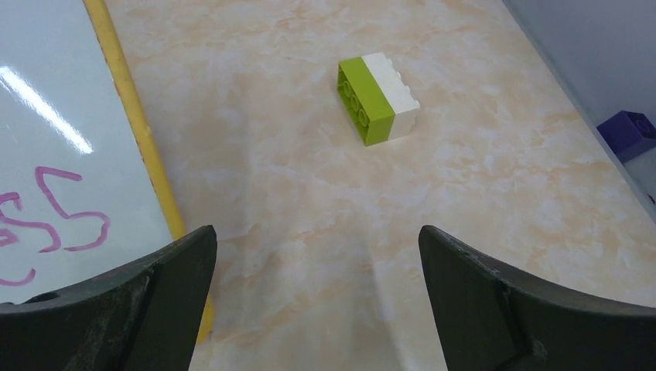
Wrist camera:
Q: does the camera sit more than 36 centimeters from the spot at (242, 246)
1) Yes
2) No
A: 2)
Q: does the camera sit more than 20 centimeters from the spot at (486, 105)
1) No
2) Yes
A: 2)
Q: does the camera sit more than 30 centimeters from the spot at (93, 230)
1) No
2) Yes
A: 1)
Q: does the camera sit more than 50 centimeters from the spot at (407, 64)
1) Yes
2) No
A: 2)
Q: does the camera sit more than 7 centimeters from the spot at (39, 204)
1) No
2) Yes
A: 2)
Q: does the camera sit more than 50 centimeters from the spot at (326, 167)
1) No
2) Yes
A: 1)
